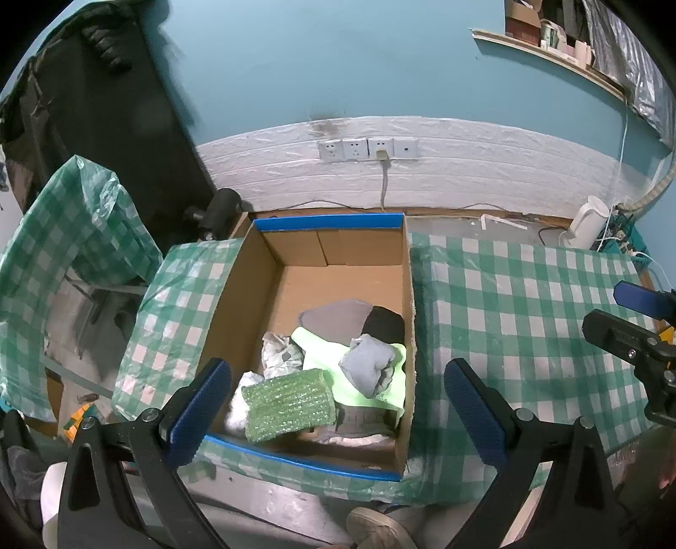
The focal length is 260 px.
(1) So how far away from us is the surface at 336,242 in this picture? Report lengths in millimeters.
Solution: 378
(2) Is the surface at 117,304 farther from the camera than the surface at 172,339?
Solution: yes
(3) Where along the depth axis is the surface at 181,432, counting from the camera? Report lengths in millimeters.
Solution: 63
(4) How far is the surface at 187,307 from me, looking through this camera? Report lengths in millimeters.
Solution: 434
